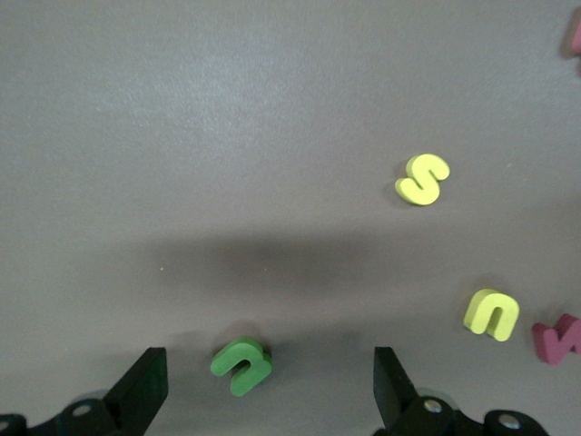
> Report the depth value at the spot at (507, 292). Answer in millimetres. A rough figure will do. Return JSON.
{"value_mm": 187}
> Give me the depth of the spot at (355, 271). Answer in millimetres. A rough figure will do. Return JSON.
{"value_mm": 176}
> How far apart are the spot at (368, 206) and the spot at (507, 292) in real space, point to point (millimetres)? A rough figure will do. Return JSON.
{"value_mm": 91}
> Could you check if the spot at (367, 152) is closer to the camera than 100 mm? Return JSON.
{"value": false}
> How far apart, point to point, are the spot at (280, 262) and the spot at (355, 271) (millimetres)? A rough figure will do. Return JSON.
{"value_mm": 38}
> How far from the camera would you say the spot at (384, 307) is (millimetres)? A rough figure will do. Return JSON.
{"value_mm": 180}
> Estimate how far from the lens the spot at (280, 262) is. Answer in millimetres. A rough figure will do. Return JSON.
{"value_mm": 172}
> Camera-to-spot at (277, 135) range (millimetres)? A rough figure will do. Return JSON.
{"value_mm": 165}
